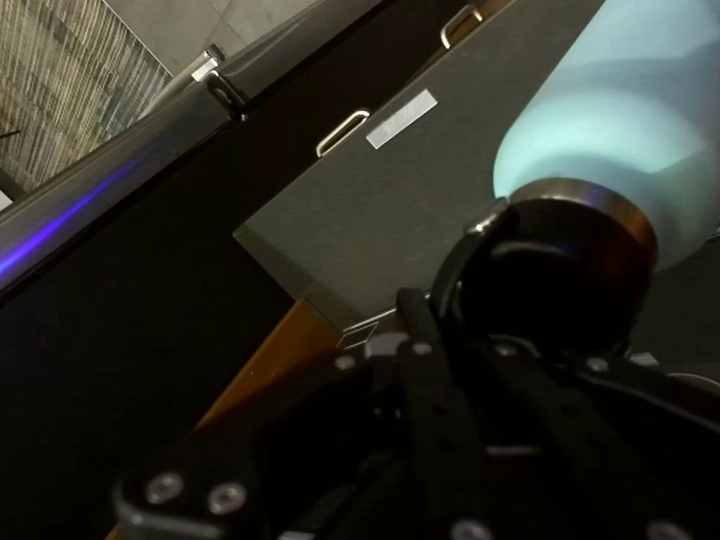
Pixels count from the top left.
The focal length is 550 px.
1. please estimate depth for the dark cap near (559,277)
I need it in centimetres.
14.8 cm.
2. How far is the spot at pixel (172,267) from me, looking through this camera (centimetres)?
The spot at pixel (172,267) sits about 61.7 cm away.
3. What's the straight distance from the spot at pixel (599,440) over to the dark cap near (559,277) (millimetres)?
Close to 63 mm.
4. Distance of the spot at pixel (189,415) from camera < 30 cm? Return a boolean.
False
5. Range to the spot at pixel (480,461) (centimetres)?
The camera is 8.5 cm from the spot at pixel (480,461).
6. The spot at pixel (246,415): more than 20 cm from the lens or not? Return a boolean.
False
